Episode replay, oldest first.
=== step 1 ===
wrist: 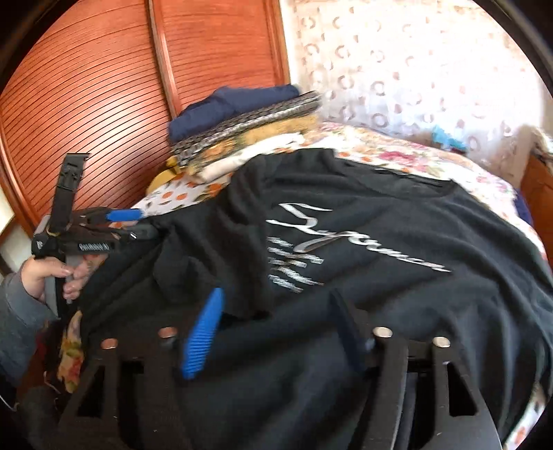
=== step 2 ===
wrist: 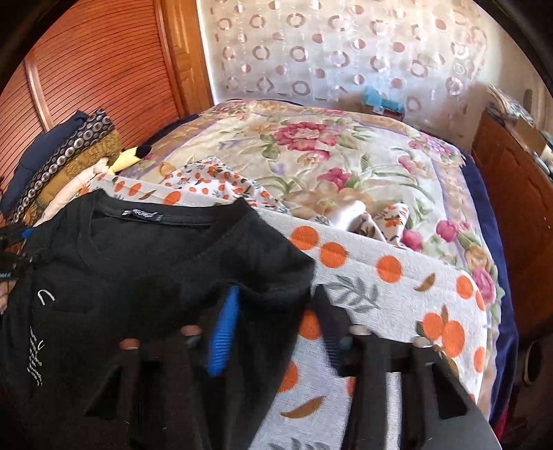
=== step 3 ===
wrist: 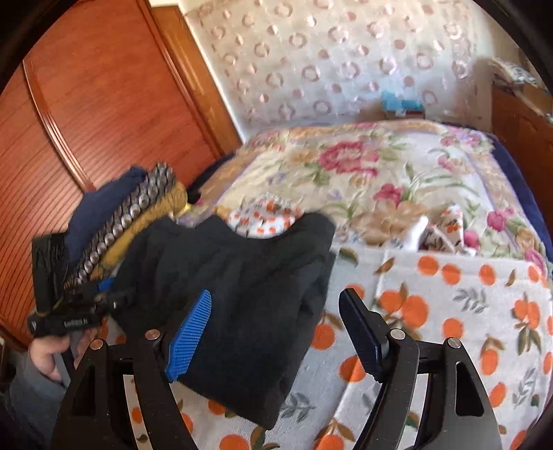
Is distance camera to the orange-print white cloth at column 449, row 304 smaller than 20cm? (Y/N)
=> Y
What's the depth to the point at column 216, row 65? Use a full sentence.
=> As far as I can tell, the point at column 216, row 65 is 143.4cm from the camera.
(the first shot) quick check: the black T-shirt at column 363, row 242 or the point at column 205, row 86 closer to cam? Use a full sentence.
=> Out of the black T-shirt at column 363, row 242 and the point at column 205, row 86, closest to the camera is the black T-shirt at column 363, row 242.
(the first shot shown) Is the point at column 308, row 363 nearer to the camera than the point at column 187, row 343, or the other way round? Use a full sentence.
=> Of the point at column 187, row 343 and the point at column 308, row 363, the camera is closer to the point at column 187, row 343.
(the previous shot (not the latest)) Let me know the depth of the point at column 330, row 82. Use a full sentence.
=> As far as I can tell, the point at column 330, row 82 is 130.9cm from the camera.
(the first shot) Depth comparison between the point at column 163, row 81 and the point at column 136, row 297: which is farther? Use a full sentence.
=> Between the point at column 163, row 81 and the point at column 136, row 297, the object deeper in the scene is the point at column 163, row 81.
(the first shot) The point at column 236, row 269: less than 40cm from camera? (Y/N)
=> Y
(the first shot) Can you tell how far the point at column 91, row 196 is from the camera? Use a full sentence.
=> The camera is separated from the point at column 91, row 196 by 55.1cm.
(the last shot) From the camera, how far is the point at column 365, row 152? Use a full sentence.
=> The camera is separated from the point at column 365, row 152 by 77.8cm.
